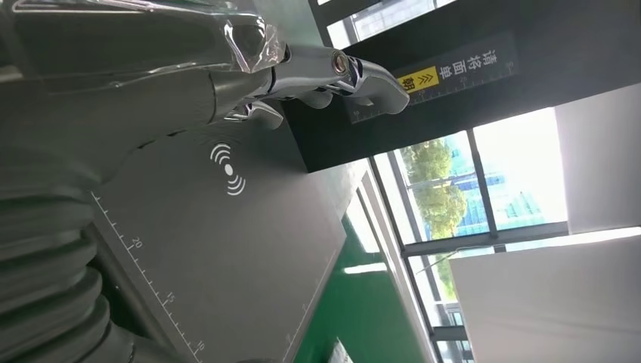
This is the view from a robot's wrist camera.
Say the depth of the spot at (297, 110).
Around 435 mm

